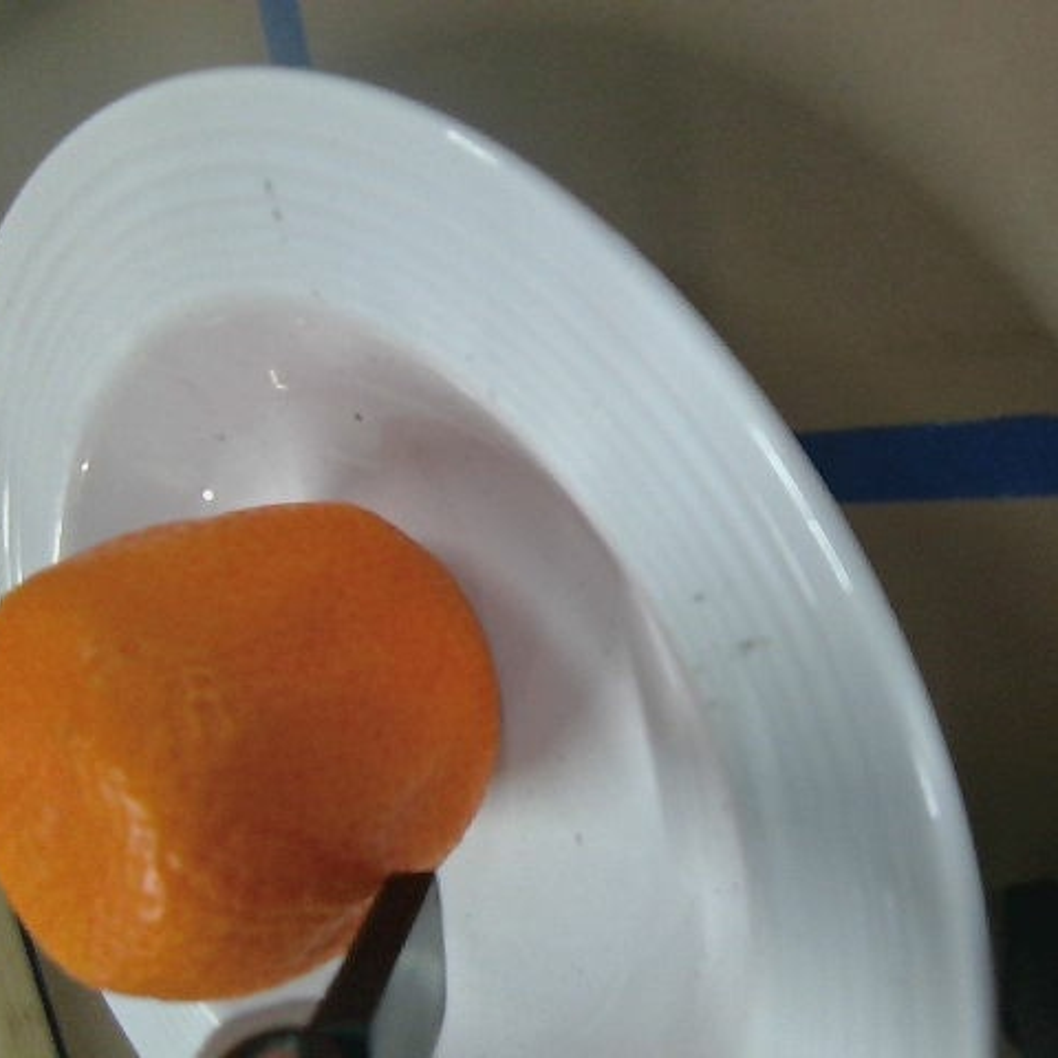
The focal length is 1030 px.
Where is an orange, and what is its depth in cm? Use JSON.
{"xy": [223, 721], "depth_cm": 12.5}
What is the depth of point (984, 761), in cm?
13.5
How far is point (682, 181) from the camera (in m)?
0.137
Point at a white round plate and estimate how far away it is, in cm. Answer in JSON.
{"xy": [276, 285], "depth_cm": 14.6}
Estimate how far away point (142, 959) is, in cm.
12.3
